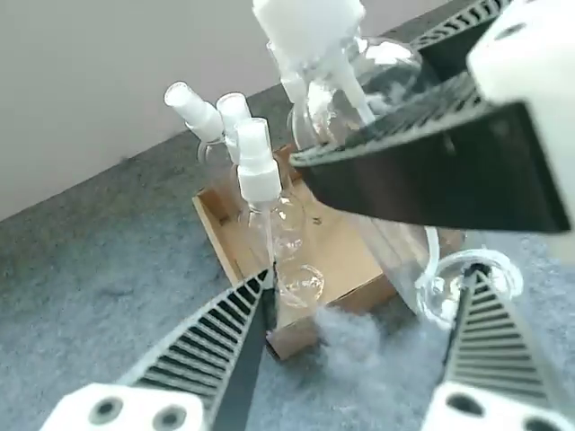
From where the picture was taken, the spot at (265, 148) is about 21.4 cm away.
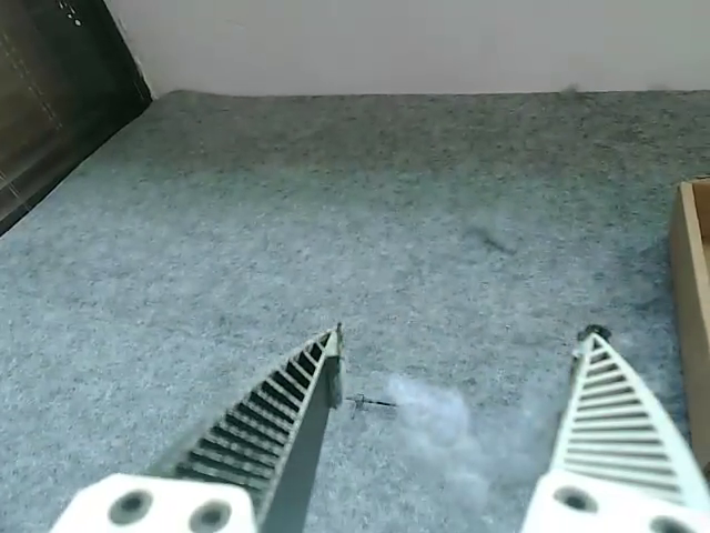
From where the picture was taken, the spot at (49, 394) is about 31.2 cm away.
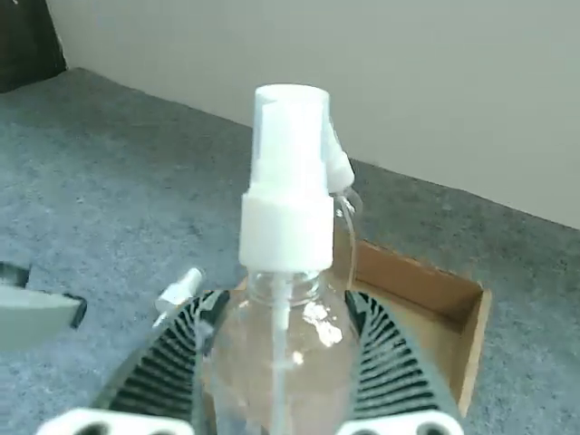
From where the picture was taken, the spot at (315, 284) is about 10.1 cm away.
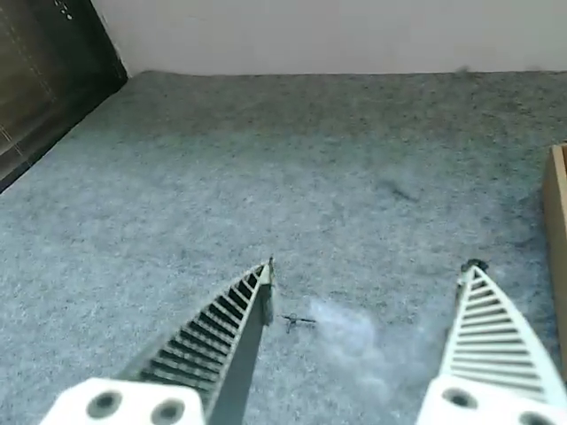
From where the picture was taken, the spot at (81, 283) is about 32.7 cm away.
